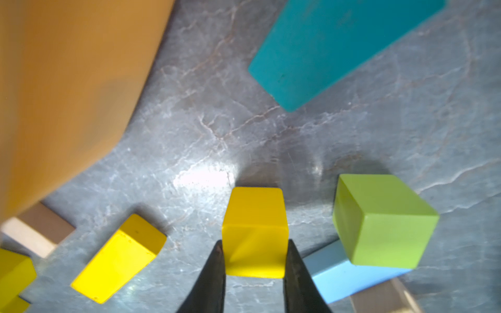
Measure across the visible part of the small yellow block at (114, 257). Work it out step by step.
Actual size: about 2.9 cm
Opposite edges: (102, 247), (134, 275)
Apparent size = sqrt((134 - 102)^2 + (275 - 247)^2) = 43 px
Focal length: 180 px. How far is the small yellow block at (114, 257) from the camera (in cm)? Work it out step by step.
Depth = focal length * actual size / apparent size = 180 * 2.9 / 43 = 12.1 cm
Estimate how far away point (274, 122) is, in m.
0.091
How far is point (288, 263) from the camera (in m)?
0.084
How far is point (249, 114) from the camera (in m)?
0.090
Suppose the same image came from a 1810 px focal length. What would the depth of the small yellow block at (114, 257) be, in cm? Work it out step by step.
Depth = focal length * actual size / apparent size = 1810 * 2.9 / 43 = 122.1 cm
